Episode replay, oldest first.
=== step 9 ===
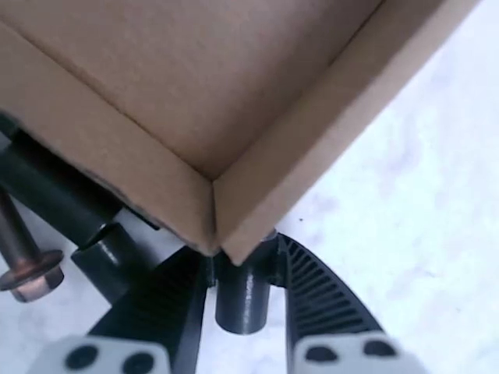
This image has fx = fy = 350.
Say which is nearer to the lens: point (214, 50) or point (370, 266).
point (214, 50)
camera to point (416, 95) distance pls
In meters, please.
0.115
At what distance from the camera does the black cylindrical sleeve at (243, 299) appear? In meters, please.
0.116
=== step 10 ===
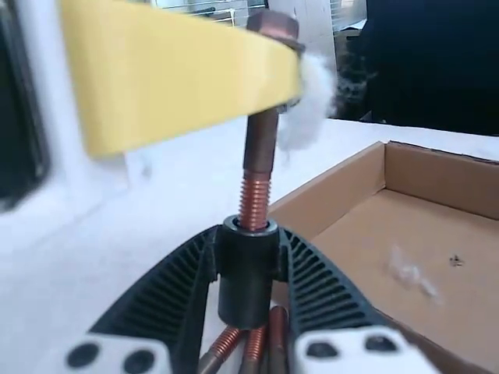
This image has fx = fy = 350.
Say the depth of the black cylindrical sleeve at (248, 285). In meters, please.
0.126
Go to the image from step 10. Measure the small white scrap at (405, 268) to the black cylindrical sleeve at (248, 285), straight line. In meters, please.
0.145
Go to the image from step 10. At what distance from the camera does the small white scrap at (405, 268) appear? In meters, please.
0.230
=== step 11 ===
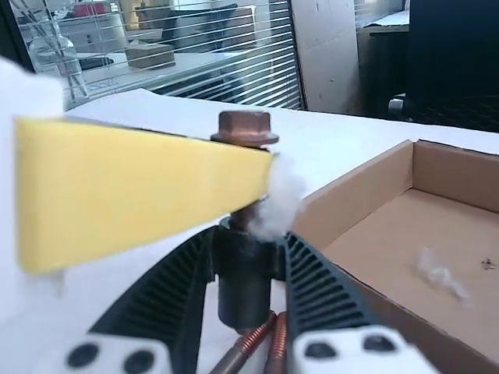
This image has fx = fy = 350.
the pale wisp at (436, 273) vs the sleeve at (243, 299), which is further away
pale wisp
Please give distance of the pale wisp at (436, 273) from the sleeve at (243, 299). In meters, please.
0.151
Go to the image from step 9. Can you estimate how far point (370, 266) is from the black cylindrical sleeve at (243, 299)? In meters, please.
0.052
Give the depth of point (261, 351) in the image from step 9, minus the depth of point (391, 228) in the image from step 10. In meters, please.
-0.118
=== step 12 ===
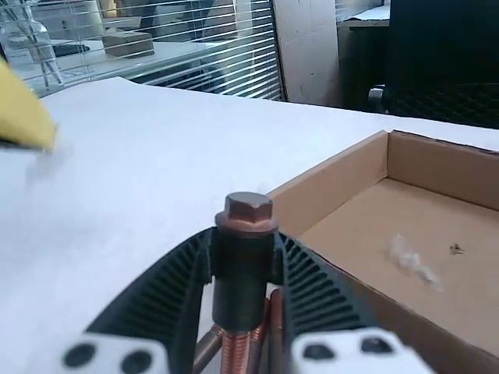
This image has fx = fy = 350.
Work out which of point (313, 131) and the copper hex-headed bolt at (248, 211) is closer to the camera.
copper hex-headed bolt at (248, 211)
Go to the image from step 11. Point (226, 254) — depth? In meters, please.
0.121
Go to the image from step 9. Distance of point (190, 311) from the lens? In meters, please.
0.093
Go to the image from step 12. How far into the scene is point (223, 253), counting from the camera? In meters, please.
0.122
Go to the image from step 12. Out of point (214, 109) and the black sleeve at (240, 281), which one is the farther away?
point (214, 109)
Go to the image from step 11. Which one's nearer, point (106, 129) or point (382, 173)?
point (106, 129)
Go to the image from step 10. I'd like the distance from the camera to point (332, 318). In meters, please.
0.085
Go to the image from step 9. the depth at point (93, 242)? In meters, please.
0.115
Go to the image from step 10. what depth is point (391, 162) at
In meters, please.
0.286
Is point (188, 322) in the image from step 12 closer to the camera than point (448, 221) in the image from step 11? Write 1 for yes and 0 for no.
1
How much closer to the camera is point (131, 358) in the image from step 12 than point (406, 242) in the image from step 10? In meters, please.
0.176
